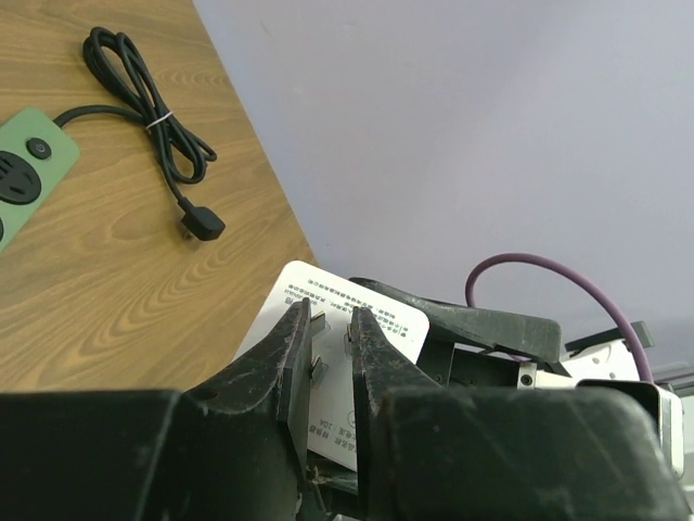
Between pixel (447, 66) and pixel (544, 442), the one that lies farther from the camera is pixel (447, 66).
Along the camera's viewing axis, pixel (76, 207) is 33.9 cm out.
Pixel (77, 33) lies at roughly 40.0 cm from the camera.
